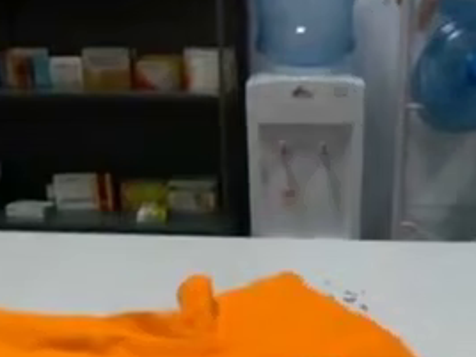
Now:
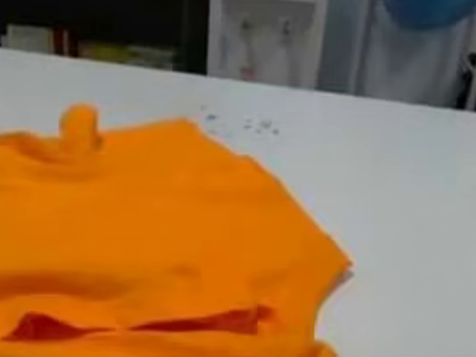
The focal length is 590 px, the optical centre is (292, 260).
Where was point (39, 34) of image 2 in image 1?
[83, 179]
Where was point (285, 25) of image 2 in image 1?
[323, 148]
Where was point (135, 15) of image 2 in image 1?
[174, 150]
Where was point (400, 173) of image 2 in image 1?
out of view
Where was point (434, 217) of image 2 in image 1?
out of view
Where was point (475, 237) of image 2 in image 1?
out of view
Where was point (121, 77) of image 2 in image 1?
[184, 252]
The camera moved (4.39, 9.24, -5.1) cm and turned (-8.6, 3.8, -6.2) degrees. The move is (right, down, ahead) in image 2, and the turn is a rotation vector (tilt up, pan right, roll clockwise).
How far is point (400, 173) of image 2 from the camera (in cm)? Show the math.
In image 1: out of view, so can't triangulate
Estimated depth ≈ 52.9 cm
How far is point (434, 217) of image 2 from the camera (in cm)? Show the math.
In image 1: out of view, so can't triangulate
Estimated depth ≈ 45.6 cm
